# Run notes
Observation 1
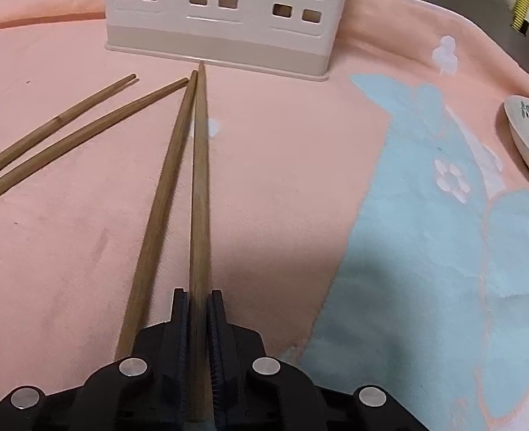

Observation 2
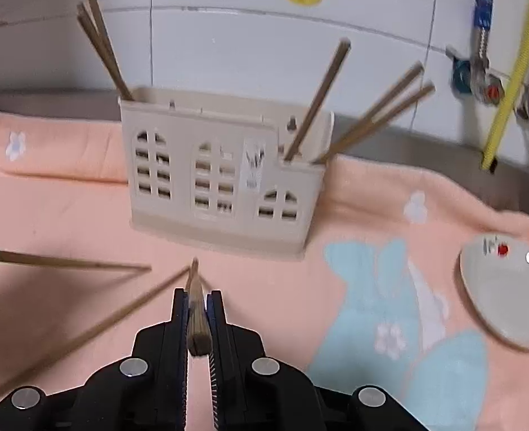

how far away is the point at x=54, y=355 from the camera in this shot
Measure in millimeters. 216 mm
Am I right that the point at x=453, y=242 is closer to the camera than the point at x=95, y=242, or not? no
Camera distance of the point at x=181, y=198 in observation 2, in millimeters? 325 mm
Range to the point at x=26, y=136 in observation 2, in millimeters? 400 mm
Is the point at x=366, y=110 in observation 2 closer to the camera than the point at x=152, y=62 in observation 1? no
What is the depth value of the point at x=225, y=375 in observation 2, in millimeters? 75 mm
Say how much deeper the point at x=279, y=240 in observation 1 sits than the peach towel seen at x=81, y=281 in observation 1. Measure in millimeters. 34 mm
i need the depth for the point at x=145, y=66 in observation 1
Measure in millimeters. 235 mm
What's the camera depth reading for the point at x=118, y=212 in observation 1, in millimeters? 147 mm
